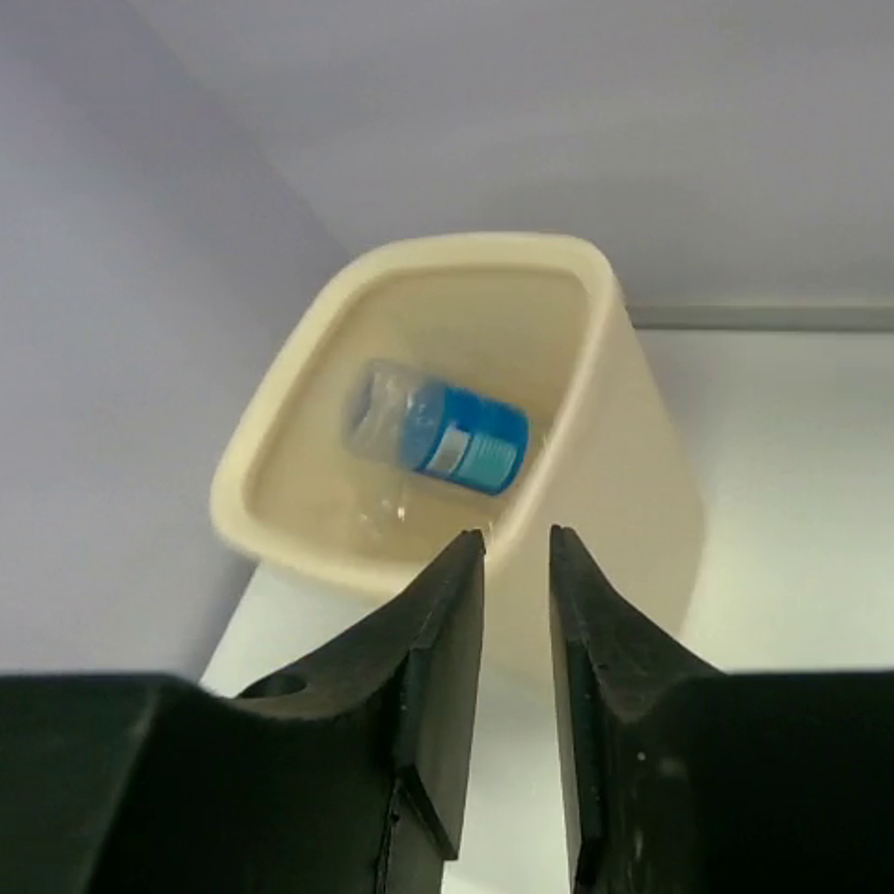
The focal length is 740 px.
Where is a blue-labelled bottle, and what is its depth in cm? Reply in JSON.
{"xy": [412, 419], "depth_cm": 46.2}
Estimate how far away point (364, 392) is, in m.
0.462
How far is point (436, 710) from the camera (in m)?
0.085
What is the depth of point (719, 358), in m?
0.639
